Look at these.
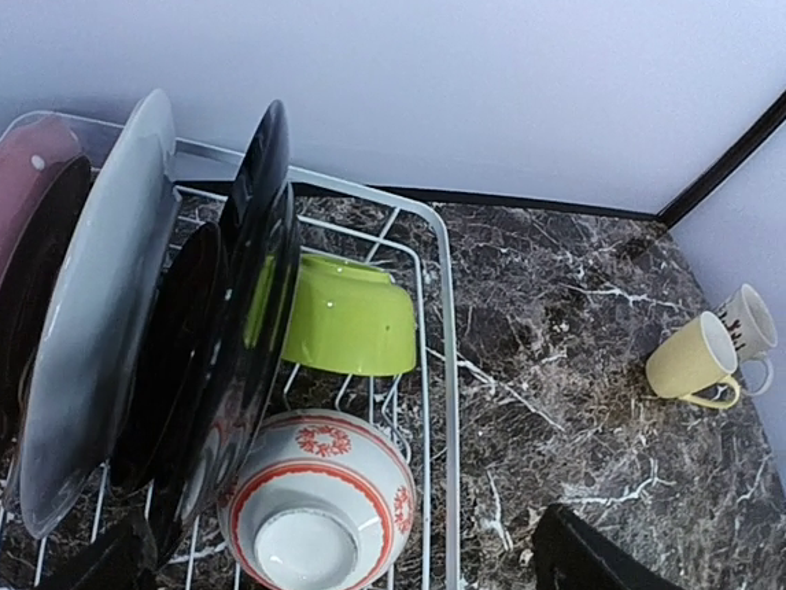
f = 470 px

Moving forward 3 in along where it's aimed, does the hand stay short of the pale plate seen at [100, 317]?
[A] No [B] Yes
A
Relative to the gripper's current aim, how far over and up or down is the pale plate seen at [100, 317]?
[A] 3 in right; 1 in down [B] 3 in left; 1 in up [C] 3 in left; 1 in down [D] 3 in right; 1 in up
B
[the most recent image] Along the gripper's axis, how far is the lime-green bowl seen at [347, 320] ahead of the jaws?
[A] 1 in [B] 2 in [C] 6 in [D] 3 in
C
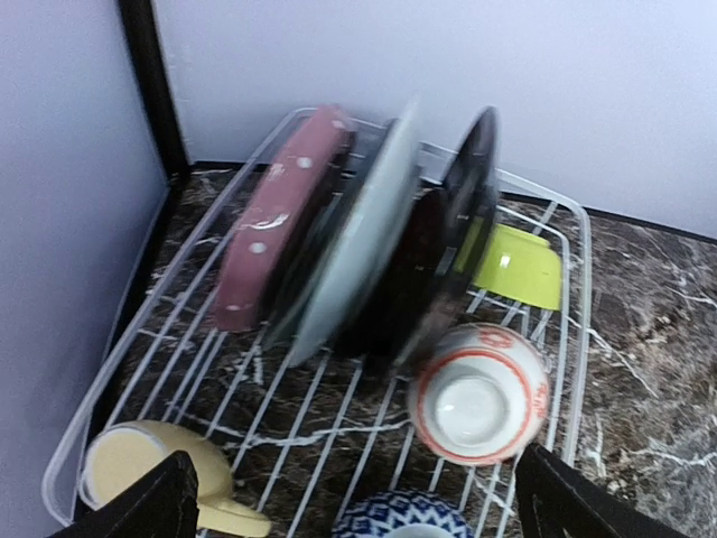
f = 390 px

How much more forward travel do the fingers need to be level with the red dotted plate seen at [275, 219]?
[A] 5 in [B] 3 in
A
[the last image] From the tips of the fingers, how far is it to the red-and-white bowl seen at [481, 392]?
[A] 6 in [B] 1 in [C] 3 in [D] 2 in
A
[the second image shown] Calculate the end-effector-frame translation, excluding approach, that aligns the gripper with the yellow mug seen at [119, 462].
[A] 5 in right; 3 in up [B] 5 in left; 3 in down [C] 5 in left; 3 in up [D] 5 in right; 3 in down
B
